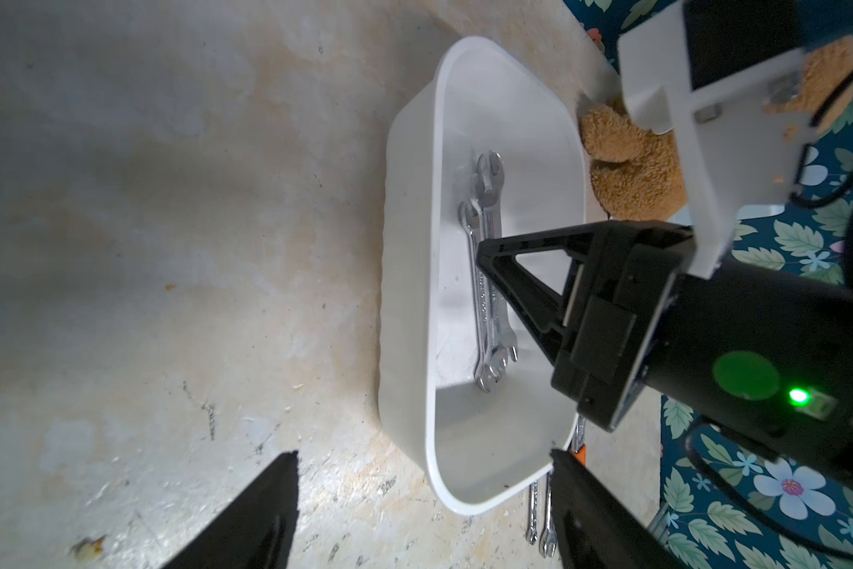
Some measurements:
Horizontally, the wrench at (529, 533) is offset from the gripper to the right.
The wrench at (529, 533) has a depth from the camera of 12.2 inches.
Measured in the wrist cam image, the wrench at (529, 533)'s vertical distance from the end effector's aim line is 10.1 inches down.
